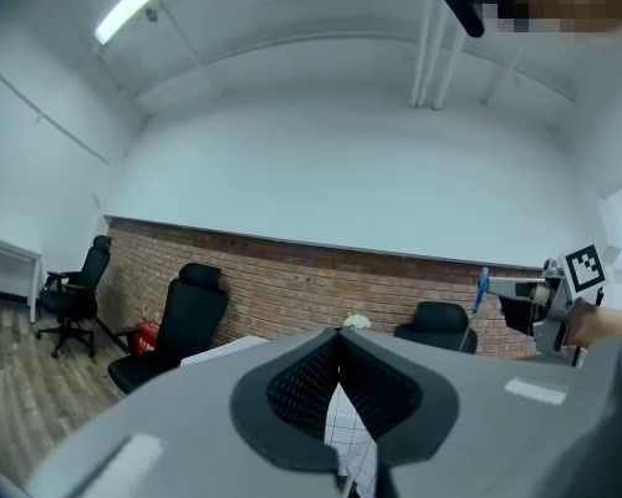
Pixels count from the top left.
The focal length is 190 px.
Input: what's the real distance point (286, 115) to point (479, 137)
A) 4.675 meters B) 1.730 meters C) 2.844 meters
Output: B)
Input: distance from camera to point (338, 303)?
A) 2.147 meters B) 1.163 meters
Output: B)
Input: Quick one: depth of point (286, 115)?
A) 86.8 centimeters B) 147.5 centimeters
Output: B)
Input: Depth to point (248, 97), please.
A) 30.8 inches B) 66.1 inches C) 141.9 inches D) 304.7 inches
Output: B)
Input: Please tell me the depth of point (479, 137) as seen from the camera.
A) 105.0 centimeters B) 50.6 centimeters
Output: A)
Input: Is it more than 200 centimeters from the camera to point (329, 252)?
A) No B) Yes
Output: A)
